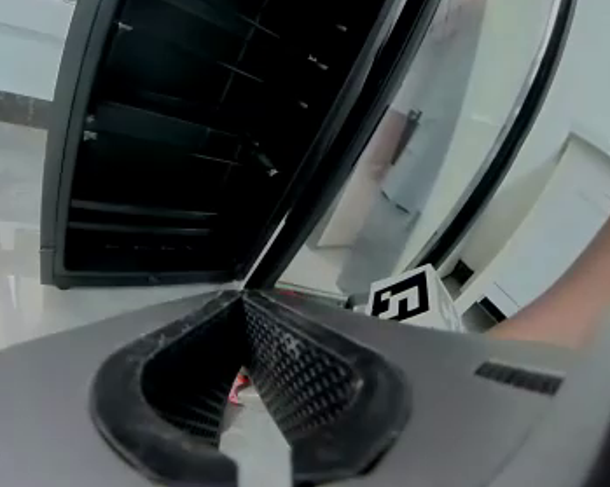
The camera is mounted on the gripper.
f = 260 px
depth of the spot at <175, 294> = 0.46 m.
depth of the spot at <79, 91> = 0.18 m.
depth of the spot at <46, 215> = 0.24 m.
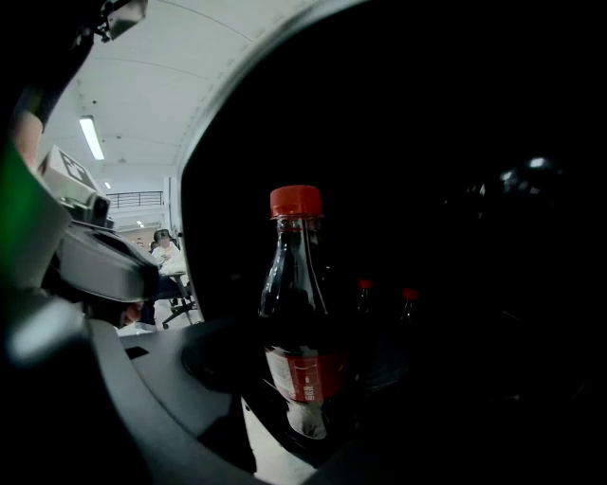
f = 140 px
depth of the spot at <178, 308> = 1.29 m.
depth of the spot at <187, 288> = 1.28 m.
